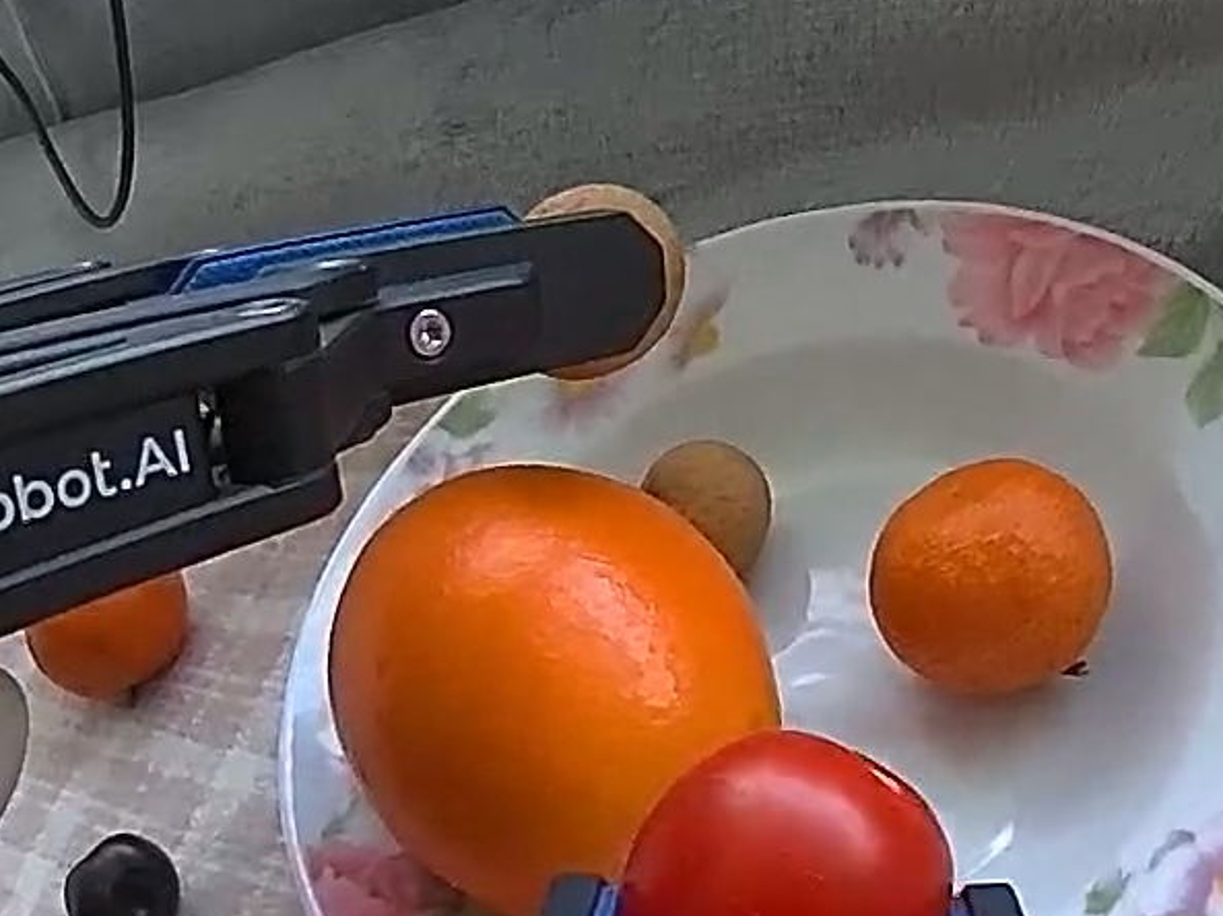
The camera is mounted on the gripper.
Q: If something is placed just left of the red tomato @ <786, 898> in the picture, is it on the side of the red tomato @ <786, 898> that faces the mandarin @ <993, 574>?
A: No
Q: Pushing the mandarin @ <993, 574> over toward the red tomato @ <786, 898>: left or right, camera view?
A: Left
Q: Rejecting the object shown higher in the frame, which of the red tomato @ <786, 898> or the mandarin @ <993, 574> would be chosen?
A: The red tomato
